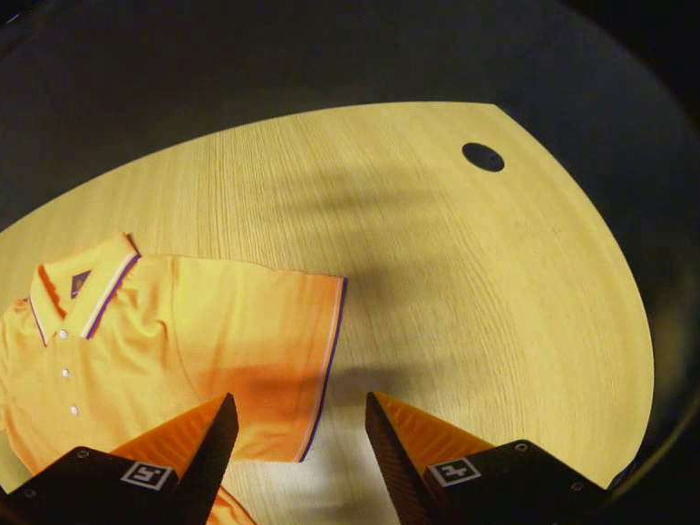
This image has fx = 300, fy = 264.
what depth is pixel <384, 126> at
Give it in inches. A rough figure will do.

It's roughly 12 inches from the lens.

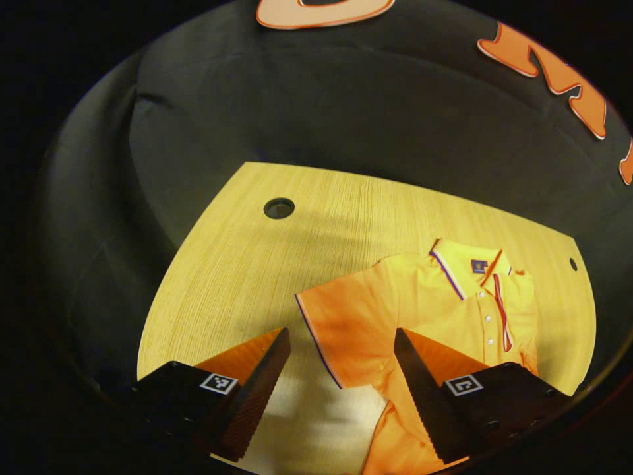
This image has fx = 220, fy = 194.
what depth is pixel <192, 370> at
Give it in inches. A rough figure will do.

It's roughly 3 inches from the lens.

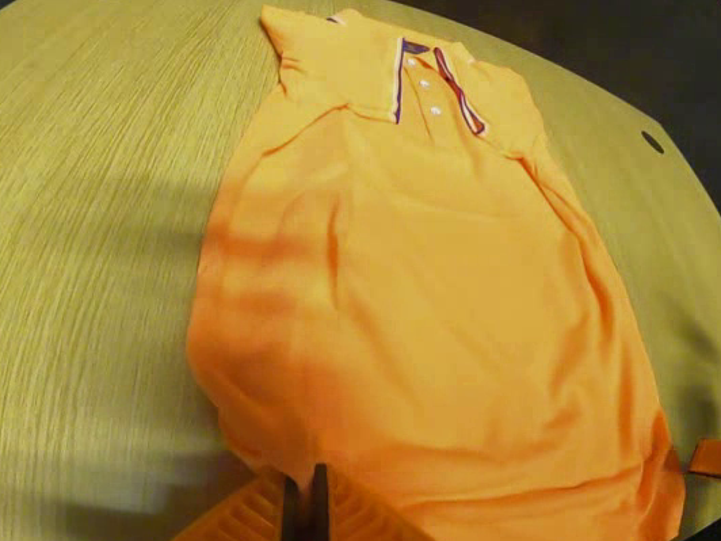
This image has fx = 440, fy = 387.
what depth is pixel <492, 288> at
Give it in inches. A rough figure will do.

It's roughly 10 inches from the lens.

